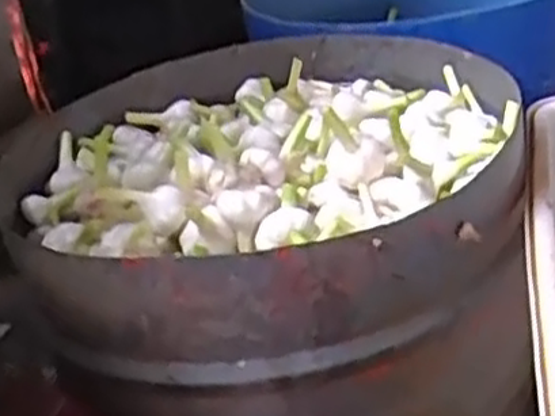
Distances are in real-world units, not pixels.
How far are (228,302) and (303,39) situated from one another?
1.708ft

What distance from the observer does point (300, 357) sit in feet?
2.612

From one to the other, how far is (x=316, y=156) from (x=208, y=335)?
1.020 ft

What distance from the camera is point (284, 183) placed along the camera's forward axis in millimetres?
922

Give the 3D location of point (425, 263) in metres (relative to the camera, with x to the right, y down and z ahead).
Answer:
(0.137, 0.052, 0.813)

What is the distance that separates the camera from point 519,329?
91.5 cm

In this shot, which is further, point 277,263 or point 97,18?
point 97,18

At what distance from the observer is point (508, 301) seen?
35.54 inches

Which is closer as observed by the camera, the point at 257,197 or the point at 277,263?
the point at 277,263

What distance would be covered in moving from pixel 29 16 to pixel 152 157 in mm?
394

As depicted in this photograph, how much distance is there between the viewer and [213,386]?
0.814m

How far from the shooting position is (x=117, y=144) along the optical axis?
1.154 metres

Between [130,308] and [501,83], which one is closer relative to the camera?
[130,308]

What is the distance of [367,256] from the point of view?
30.33 inches

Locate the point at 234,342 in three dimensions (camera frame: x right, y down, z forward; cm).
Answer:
(-3.7, 11.8, 79.0)

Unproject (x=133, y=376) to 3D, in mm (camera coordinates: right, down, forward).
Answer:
(-132, 155, 838)

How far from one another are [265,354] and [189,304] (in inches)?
3.25

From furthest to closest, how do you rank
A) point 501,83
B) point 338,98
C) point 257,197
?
1. point 338,98
2. point 501,83
3. point 257,197

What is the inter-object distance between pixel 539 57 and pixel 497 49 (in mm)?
64

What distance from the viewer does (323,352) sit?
2.614 ft

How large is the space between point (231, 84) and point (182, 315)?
1.680ft

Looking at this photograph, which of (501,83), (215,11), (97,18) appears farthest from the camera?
(215,11)

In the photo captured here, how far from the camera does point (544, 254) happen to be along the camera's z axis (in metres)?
0.846
